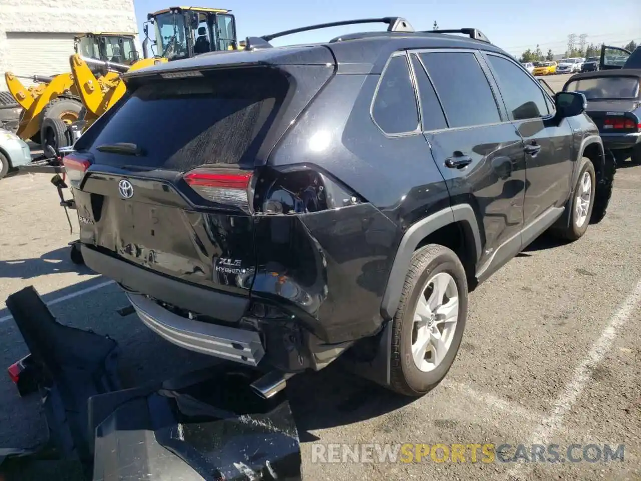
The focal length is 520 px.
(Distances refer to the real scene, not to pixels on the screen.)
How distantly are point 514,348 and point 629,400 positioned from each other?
745mm

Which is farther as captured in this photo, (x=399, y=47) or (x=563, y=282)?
(x=563, y=282)

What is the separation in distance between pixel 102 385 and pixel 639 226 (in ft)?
18.6

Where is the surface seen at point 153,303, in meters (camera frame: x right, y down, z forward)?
(-0.90, 0.34, 2.81)

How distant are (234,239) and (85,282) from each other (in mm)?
3448

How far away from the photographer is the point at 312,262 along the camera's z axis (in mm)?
2148

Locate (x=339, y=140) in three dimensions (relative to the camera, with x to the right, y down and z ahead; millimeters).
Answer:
(86, -447, 2330)

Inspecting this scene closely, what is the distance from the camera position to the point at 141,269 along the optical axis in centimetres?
270

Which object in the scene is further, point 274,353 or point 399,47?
point 399,47

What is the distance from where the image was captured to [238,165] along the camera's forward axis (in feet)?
7.20

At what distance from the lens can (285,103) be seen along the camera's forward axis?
2287 millimetres

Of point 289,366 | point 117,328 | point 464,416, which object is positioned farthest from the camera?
point 117,328

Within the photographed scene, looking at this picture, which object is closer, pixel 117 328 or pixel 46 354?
pixel 46 354

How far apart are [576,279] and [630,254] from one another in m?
0.92

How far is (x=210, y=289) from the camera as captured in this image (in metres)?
2.38

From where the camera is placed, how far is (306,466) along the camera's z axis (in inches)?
102

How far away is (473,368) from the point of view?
3285mm

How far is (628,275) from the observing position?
14.8 feet

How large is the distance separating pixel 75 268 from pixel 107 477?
3.86 metres

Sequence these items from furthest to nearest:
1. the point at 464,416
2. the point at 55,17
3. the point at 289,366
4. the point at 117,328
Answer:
the point at 55,17 > the point at 117,328 > the point at 464,416 > the point at 289,366

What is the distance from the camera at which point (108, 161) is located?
2.71 m

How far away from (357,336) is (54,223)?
644 cm

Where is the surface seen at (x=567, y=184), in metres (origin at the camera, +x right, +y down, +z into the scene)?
(2.20, -0.50, 4.65)
